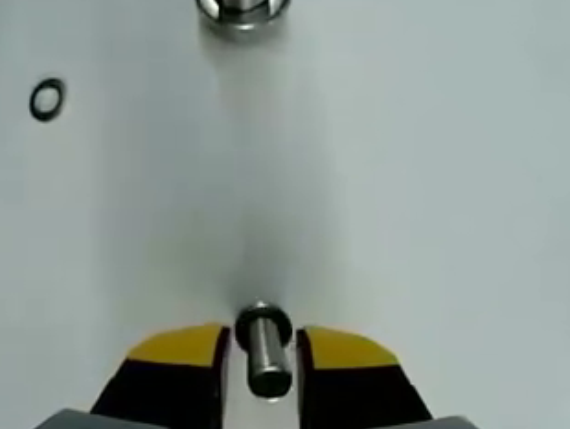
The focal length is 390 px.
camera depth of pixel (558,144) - 152 mm
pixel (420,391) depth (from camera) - 139 mm
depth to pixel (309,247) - 139 mm
